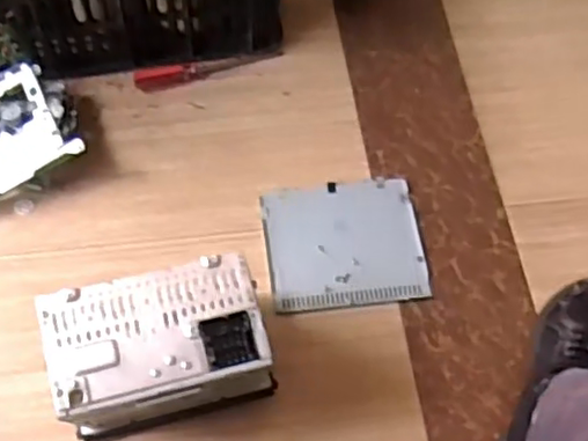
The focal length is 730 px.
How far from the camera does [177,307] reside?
0.612 metres

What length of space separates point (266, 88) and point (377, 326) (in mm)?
361

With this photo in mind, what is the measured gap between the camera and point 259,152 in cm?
92.7

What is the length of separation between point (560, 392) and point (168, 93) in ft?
1.984

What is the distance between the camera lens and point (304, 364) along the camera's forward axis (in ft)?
2.574

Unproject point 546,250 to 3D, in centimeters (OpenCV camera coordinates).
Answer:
(29.5, 3.5, 87.3)

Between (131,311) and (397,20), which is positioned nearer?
(131,311)

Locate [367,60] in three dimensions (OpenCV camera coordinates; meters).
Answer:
(0.098, -0.215, 0.996)

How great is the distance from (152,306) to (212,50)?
19.19 inches

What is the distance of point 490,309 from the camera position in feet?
2.741

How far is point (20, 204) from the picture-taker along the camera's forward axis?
87.2 centimetres

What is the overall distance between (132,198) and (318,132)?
9.88 inches

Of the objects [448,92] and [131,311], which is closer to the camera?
[131,311]

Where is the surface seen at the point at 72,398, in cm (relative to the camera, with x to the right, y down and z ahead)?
(-17.8, 14.3, 57.6)

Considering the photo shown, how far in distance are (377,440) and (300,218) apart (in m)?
0.274

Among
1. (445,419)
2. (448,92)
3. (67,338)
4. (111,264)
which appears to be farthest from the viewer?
(448,92)

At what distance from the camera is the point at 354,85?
97.8 cm

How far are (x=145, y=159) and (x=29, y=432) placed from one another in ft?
1.193

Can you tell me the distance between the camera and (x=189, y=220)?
879 mm

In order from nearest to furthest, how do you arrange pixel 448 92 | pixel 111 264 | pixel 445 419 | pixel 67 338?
pixel 67 338, pixel 445 419, pixel 111 264, pixel 448 92

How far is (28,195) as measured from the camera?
34.49 inches

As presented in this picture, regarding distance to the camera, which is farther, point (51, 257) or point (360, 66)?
point (360, 66)

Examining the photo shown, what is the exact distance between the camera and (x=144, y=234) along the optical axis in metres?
0.868
